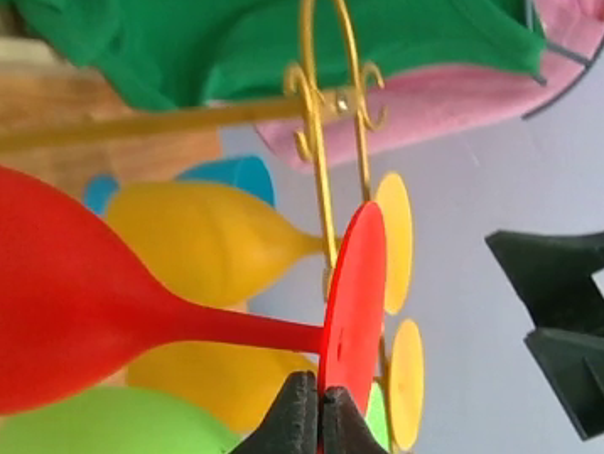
Query: Work out how far pixel <451, 333> is from pixel <269, 26>. In cm, please.
Result: Around 49.9 cm.
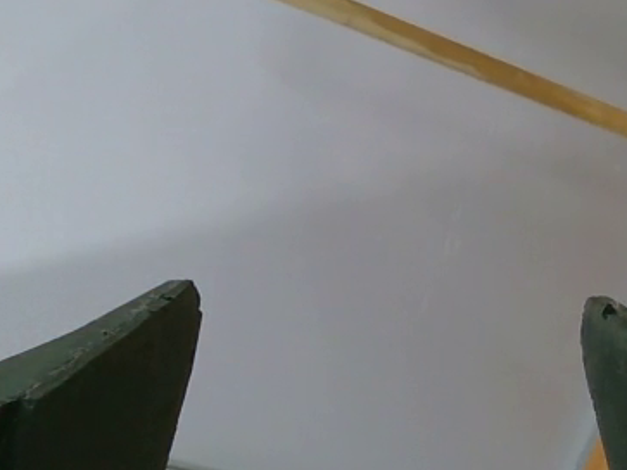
Query: Work out how far pixel <462, 173> is from pixel <487, 313>. In cm, please.
Result: Around 16.0 cm.
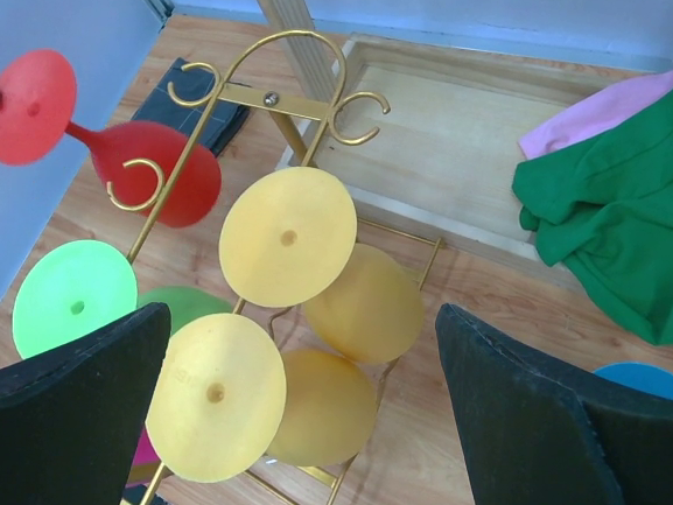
Query: Work out how far pixel <503, 187> is from pixel <53, 293>. In cm, please.
Result: Around 48.4 cm.
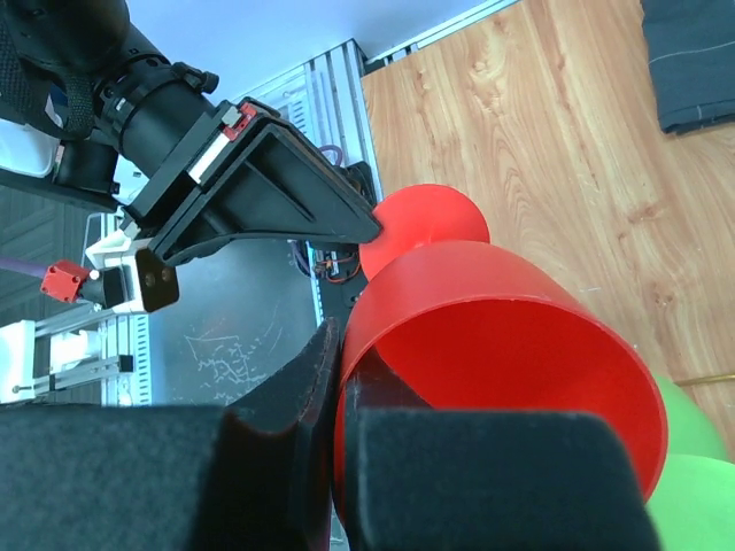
Query: Work out how far pixel <510, 55> is from pixel <472, 187>. In cm, please.
Result: Around 17.9 cm.
